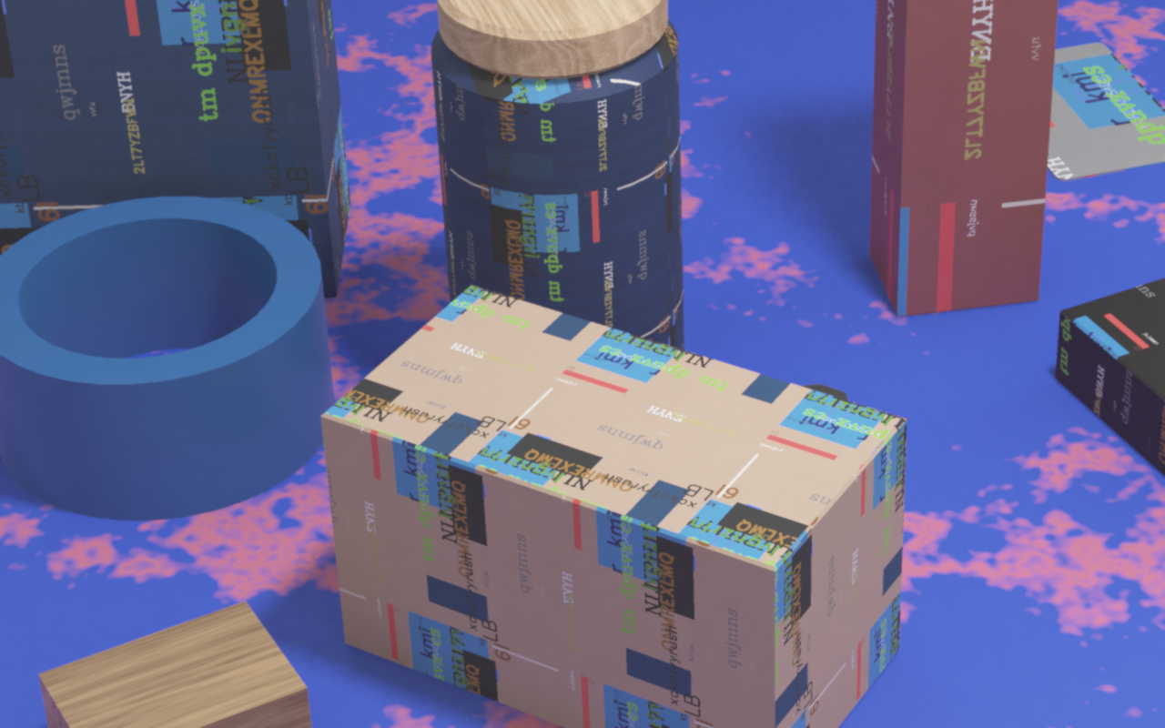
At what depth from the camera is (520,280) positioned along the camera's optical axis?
2.668ft

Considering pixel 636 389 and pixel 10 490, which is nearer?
pixel 636 389

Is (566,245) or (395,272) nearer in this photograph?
(566,245)

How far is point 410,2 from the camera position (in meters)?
1.08

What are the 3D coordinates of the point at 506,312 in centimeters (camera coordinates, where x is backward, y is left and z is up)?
(-76.1, 2.0, 1.4)

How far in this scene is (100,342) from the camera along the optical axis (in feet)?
2.89

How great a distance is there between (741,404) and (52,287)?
24.4cm

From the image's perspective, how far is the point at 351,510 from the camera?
739mm

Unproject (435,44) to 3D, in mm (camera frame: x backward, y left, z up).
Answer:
(-806, 42, 91)

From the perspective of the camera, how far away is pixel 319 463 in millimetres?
839

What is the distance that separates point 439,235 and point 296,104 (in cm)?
8.9

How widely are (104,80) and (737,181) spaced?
223mm

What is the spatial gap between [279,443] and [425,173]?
179 millimetres

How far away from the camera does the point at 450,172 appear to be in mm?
812

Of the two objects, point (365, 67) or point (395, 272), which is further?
point (365, 67)

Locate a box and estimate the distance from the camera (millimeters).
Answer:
(614, 525), 688 millimeters

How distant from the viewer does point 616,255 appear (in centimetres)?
81.0

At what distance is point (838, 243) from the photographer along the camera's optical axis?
92.9 centimetres
